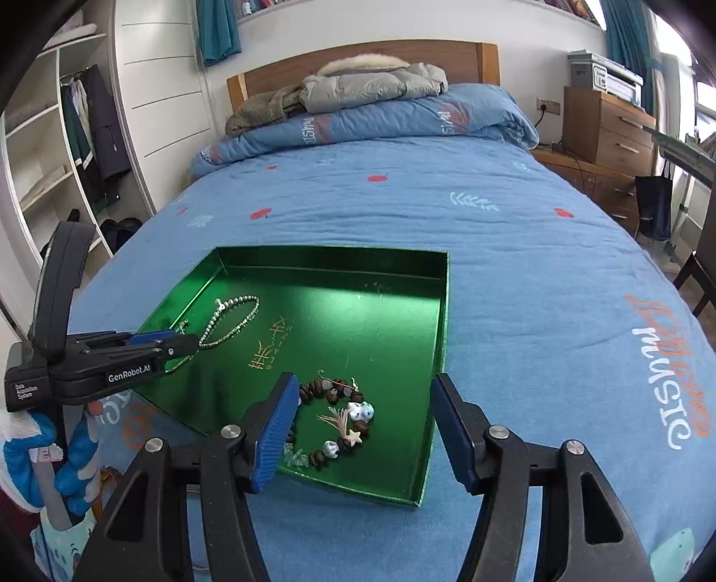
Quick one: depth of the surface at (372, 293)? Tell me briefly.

It's 274 millimetres away.

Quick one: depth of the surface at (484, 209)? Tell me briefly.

It's 407 millimetres away.

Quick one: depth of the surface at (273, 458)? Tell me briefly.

It's 75 millimetres away.

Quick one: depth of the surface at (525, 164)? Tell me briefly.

It's 641 millimetres away.

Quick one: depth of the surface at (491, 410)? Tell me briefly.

It's 172 millimetres away.

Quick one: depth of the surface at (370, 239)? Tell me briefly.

It's 365 millimetres away.

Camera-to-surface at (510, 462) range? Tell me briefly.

60 millimetres, roughly.

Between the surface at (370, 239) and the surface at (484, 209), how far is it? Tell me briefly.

Roughly 208 millimetres in a straight line.

